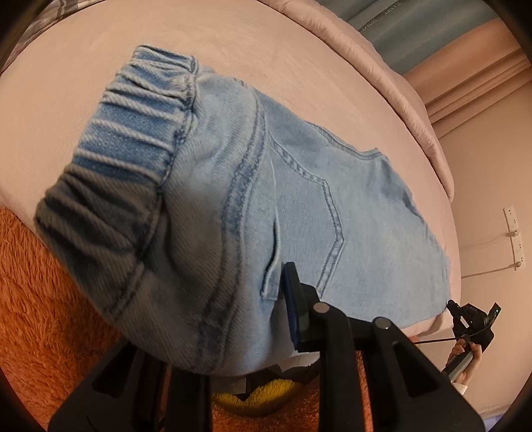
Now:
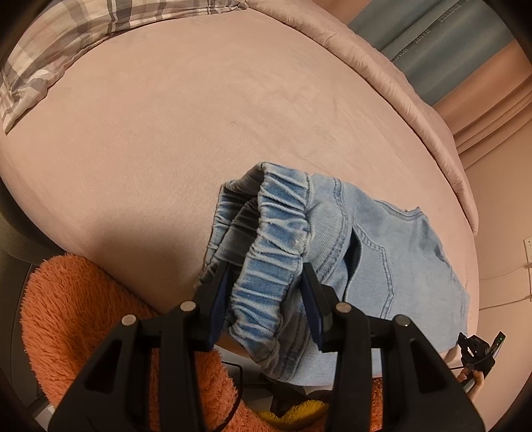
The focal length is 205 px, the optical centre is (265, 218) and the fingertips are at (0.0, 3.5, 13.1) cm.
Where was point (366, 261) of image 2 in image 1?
[296, 191]
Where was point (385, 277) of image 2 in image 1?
[329, 215]
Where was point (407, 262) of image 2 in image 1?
[364, 206]
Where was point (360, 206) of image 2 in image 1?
[275, 121]
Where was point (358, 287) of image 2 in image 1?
[285, 223]
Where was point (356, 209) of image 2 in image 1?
[269, 122]
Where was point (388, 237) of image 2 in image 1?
[331, 171]
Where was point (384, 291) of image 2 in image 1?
[329, 234]
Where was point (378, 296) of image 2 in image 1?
[319, 238]
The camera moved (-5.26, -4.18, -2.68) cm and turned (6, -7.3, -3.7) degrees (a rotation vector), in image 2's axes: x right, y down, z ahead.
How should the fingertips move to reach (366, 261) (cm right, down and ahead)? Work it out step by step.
Same point in image 1: (296, 191)
Lens distortion: too large to triangulate
Estimated depth ~ 17.2 cm
Right of the camera ~ 9.4 cm
Down from the camera ~ 4.0 cm
Offset = (right, down, depth) - fingertips = (9.4, 4.0, 17.2) - (0.0, 3.5, 13.1) = (9.4, 0.5, 4.1) cm
Between the fingers? no
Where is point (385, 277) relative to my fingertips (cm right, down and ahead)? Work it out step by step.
Same point in image 1: (329, 215)
Lens distortion: too large to triangulate
Estimated depth ~ 17.9 cm
Right of the camera ~ 12.4 cm
Down from the camera ~ 6.1 cm
Offset = (right, down, depth) - fingertips = (12.4, 6.1, 17.9) - (0.0, 3.5, 13.1) = (12.4, 2.6, 4.8) cm
Between the fingers? no
